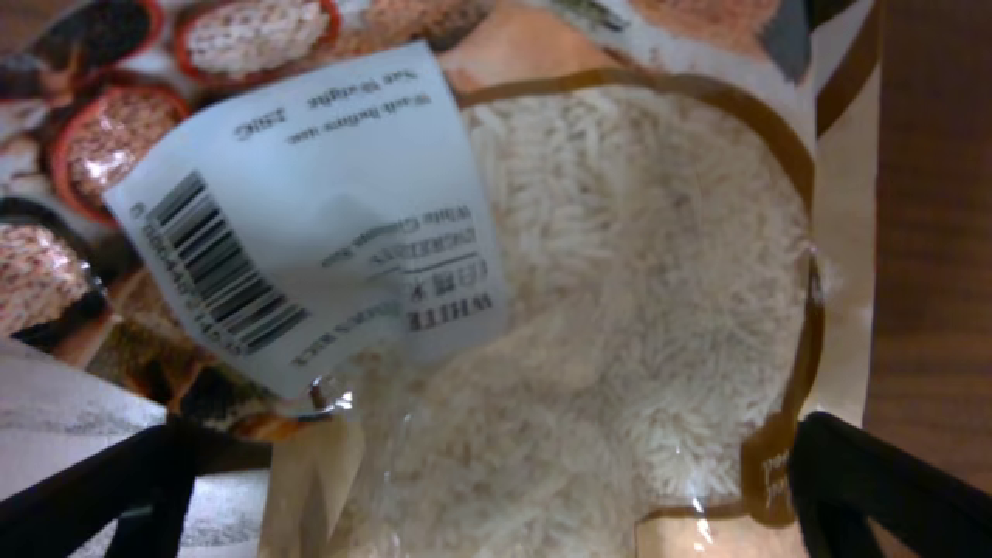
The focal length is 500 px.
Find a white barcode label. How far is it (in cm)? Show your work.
Location: (312, 233)
Edges: (160, 287), (480, 180)
Span in pixels = √((480 − 160)² + (287 − 180)²) = 337 px
True span ≈ 4.5 cm
Distance from the camera = focal length × true span ÷ span in pixels = 500 × 4.5 ÷ 337 = 6.7 cm
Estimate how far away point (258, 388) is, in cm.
7.5
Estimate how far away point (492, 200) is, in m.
0.069
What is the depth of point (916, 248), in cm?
10.8
